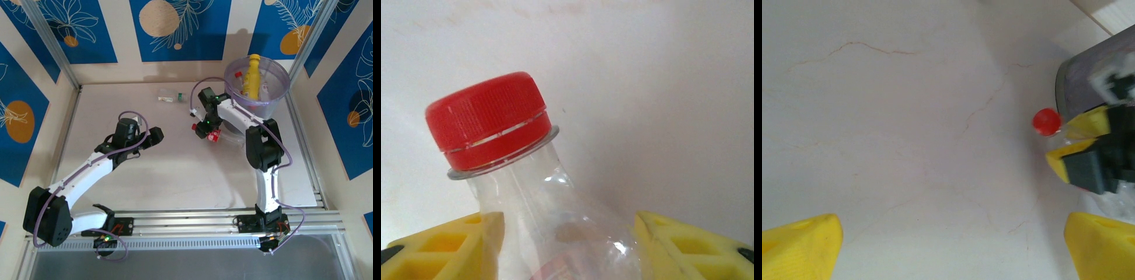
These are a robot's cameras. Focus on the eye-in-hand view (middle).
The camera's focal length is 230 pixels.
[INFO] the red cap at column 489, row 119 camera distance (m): 0.059
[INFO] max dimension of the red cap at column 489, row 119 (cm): 3.3
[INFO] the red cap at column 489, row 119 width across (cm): 2.1
